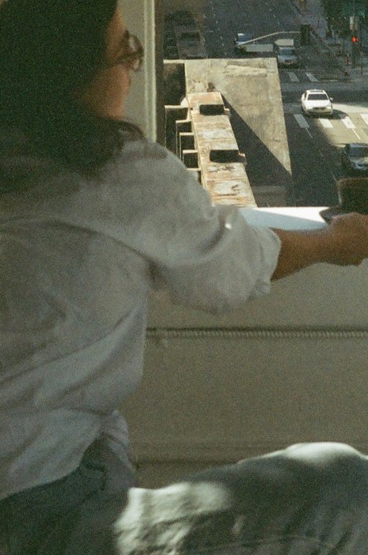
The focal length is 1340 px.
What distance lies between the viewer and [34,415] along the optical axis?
170 centimetres

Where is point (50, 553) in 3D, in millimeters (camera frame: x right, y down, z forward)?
(-163, 335, 1678)

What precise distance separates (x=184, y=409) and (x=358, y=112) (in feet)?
2.18

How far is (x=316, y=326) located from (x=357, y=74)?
49cm

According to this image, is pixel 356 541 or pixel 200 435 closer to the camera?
pixel 356 541

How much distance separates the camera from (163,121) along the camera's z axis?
9.09 ft

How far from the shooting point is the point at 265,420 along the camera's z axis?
263cm

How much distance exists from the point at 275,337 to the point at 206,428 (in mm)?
228

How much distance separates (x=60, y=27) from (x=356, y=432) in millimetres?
1217

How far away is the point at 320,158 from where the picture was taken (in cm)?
265

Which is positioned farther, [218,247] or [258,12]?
[258,12]

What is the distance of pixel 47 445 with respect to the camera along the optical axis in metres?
1.71

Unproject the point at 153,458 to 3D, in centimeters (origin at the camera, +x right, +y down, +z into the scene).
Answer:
(-6, 35, 264)

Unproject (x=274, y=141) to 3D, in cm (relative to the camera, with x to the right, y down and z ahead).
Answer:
(18, -27, 271)

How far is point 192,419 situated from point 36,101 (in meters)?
1.06

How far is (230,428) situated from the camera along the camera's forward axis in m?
2.63

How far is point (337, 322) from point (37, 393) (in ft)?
3.27

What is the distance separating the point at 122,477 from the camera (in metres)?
1.86

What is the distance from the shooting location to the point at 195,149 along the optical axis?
9.13 feet

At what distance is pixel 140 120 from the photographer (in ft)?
8.63
